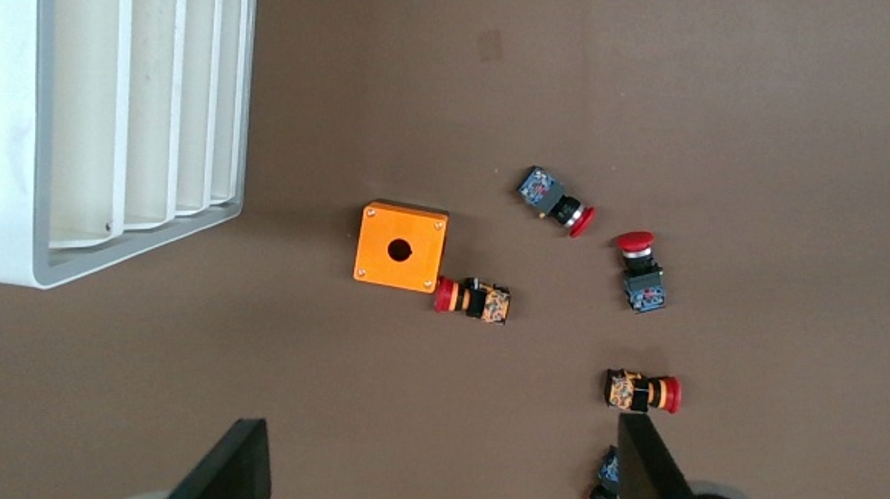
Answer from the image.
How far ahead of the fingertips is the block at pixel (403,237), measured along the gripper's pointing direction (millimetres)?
391

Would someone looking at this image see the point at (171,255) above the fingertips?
yes

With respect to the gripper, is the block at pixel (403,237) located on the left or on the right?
left

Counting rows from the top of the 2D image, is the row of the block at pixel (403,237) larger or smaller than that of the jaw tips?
smaller

